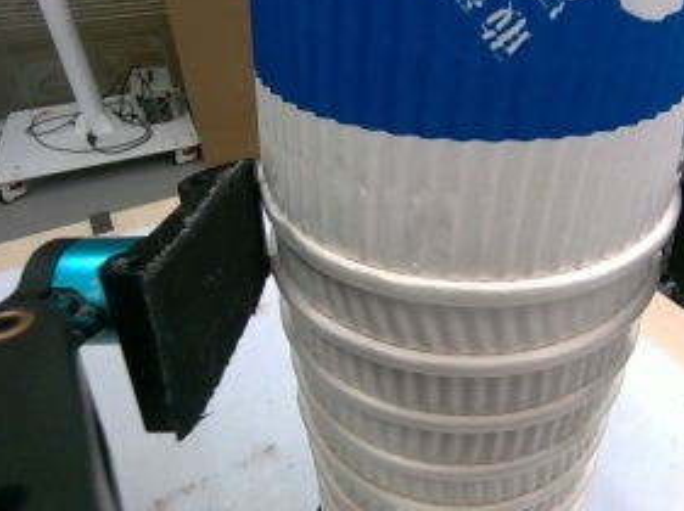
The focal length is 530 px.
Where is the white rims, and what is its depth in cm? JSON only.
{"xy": [471, 329], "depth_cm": 7.2}
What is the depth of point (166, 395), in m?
0.07
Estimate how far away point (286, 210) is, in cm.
7.8
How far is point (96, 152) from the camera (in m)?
1.78
